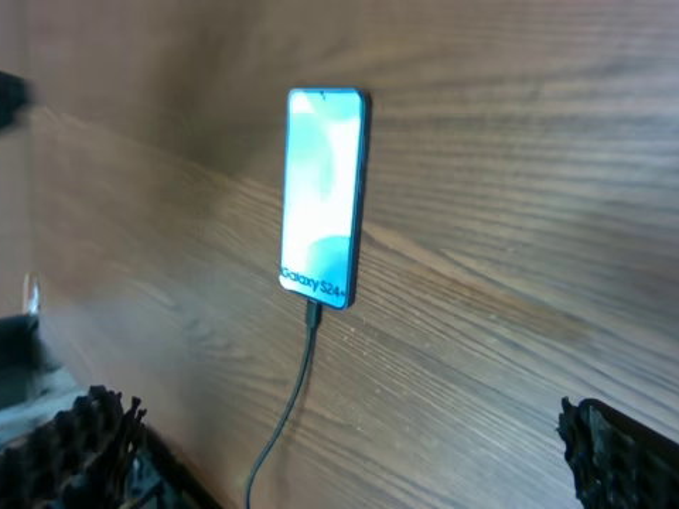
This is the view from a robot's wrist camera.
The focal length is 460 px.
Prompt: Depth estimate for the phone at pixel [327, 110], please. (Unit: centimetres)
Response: 32.8 centimetres

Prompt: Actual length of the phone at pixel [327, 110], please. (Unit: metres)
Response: 0.159 metres

